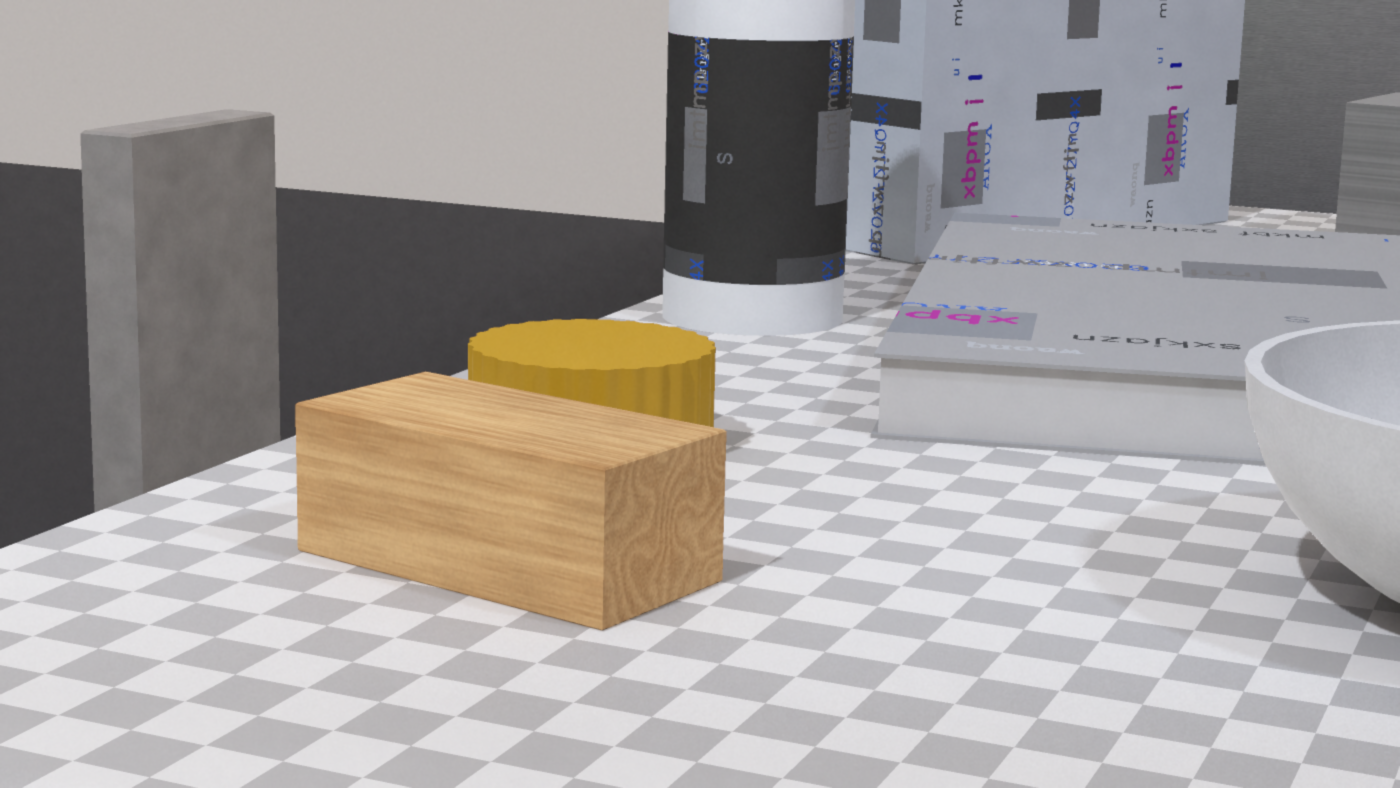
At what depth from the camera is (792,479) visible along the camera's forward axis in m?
0.506

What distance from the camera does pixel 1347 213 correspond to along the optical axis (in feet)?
2.723

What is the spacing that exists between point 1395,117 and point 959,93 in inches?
6.40

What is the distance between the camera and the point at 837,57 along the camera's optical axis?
653 millimetres

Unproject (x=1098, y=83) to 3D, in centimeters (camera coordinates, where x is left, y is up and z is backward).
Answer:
(-14.7, 11.4, -83.3)

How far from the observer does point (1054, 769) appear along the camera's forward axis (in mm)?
345

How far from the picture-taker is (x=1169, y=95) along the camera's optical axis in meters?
0.862

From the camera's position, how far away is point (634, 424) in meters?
0.427

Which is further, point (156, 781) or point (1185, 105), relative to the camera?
point (1185, 105)

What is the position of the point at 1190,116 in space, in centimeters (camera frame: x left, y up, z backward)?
(-18.9, 10.7, -87.4)

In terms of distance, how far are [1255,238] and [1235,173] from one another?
1.430 m

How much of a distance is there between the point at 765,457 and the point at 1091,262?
18.9 centimetres

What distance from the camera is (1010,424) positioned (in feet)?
1.770

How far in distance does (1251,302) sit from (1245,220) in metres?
0.303

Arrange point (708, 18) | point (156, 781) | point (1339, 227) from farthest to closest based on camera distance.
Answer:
point (1339, 227) → point (708, 18) → point (156, 781)

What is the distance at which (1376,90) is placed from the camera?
2.048m

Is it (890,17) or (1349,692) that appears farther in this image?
(890,17)
